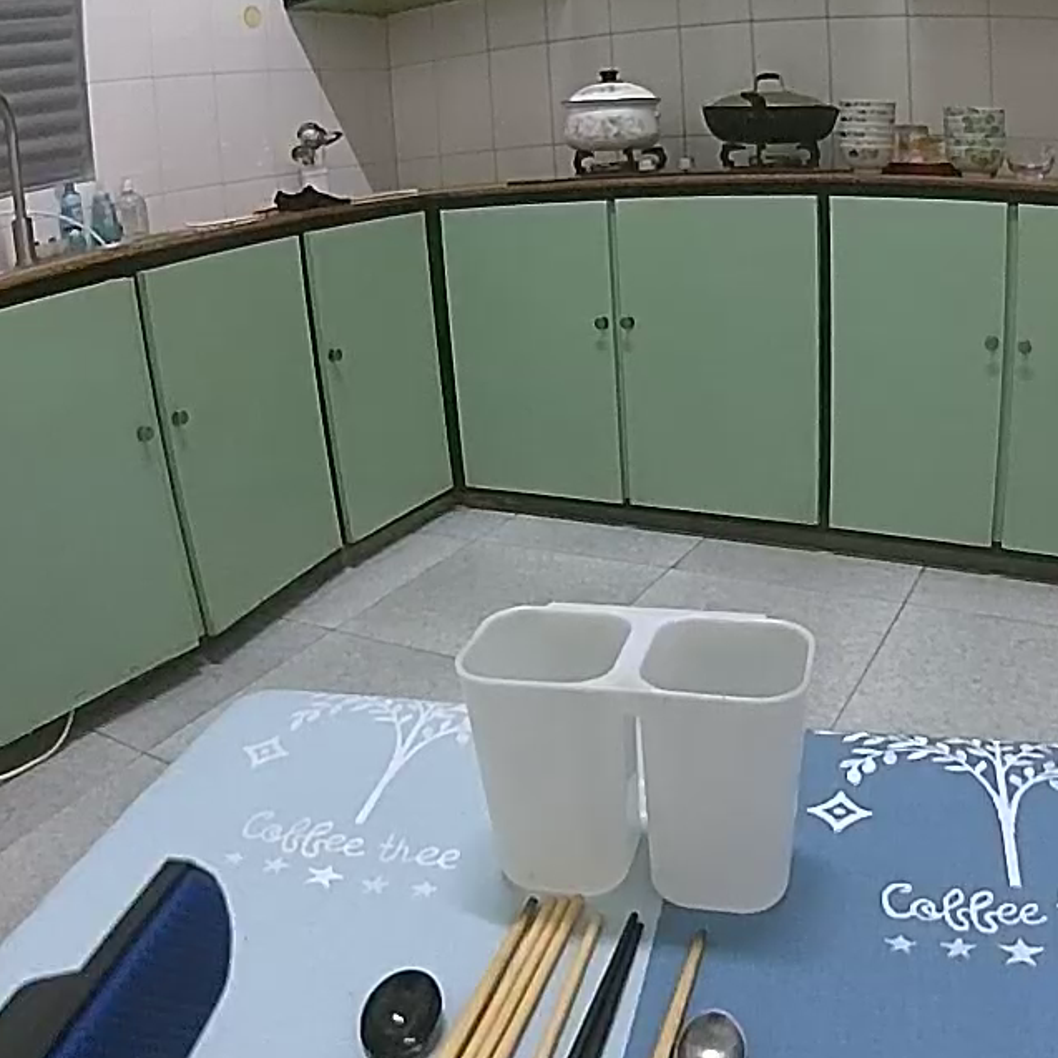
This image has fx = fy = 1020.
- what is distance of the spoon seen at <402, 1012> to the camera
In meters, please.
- 0.390 meters
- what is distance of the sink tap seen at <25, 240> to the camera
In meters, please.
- 1.668 meters
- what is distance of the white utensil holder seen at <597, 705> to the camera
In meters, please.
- 0.418 meters
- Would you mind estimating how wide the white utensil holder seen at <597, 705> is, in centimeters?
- 14.1 centimeters
